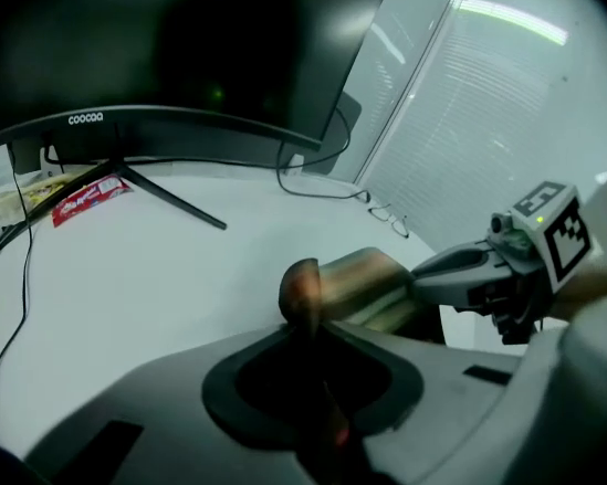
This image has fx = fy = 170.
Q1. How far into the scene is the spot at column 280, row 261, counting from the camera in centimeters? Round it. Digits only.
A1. 21

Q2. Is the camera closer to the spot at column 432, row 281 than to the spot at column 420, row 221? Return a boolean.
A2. True

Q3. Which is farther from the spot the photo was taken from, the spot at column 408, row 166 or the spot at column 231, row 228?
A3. spot at column 408, row 166

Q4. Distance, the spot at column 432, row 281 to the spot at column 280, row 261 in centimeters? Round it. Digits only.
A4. 17

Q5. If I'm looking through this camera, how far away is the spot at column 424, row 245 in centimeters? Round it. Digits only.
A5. 51

